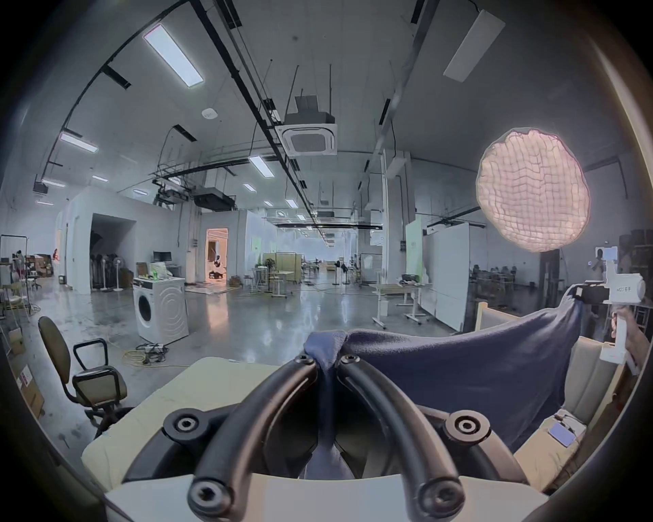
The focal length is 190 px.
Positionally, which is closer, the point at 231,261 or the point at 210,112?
the point at 210,112

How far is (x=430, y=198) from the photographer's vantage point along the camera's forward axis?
22.476 ft

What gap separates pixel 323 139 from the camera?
2985 millimetres

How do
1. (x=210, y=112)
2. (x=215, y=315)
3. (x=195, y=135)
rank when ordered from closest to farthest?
(x=210, y=112) < (x=215, y=315) < (x=195, y=135)

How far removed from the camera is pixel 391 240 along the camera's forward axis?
6.057 metres

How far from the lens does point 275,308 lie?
4416 millimetres

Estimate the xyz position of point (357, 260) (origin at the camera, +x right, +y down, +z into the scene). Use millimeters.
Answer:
(1174, -52, 7336)

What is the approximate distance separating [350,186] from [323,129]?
510.0 centimetres

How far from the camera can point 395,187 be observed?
603.9cm

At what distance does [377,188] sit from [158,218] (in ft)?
27.021

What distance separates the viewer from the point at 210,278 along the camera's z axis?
21.793 ft

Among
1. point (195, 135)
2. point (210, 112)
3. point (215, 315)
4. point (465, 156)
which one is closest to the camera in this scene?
point (210, 112)

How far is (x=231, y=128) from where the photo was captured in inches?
163.19

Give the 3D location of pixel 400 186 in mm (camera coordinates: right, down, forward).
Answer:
(2505, -2573, 6022)

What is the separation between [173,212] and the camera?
5.760 metres

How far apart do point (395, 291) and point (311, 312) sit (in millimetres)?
1979

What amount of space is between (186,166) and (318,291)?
662.7cm

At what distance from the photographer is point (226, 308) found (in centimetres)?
412.9

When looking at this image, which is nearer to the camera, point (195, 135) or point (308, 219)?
point (195, 135)

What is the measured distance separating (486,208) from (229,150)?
260.41 inches

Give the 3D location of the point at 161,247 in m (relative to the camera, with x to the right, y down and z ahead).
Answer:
(-5.960, -0.503, 5.320)

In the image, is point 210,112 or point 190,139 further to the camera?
point 190,139

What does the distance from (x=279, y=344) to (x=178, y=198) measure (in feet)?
21.763
